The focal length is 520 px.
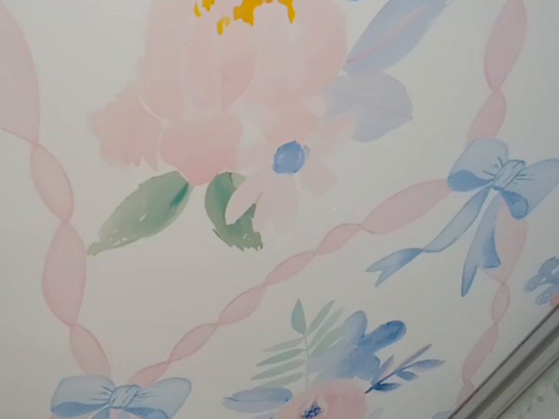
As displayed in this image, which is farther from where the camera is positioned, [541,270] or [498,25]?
[541,270]

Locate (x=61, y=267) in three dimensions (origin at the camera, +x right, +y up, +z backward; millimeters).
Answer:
(-163, -42, -368)

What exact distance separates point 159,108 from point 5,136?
0.106m

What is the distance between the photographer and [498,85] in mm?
518

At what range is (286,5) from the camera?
0.370 metres

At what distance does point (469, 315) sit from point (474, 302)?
0.057ft

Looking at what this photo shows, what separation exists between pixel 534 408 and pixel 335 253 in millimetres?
406

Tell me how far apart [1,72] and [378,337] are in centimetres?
48.4

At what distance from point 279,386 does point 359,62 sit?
0.326 meters

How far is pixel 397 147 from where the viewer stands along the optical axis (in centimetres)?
49.5

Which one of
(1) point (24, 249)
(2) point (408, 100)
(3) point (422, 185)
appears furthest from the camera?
(3) point (422, 185)

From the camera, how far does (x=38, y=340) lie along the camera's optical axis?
389mm

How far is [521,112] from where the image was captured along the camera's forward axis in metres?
0.551

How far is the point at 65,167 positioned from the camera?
33.3cm

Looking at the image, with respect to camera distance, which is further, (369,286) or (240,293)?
(369,286)

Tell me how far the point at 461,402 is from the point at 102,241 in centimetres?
59.0

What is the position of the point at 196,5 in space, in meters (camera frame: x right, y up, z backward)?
(-0.054, 0.120, -0.334)

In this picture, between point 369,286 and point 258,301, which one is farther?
point 369,286

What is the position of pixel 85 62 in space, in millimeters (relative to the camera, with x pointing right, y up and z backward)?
(-120, 87, -308)

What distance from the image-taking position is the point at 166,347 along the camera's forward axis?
0.471m

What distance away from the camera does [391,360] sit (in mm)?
666

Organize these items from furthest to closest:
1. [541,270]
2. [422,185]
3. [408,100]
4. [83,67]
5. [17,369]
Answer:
[541,270] → [422,185] → [408,100] → [17,369] → [83,67]

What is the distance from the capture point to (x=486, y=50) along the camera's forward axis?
1.607 ft
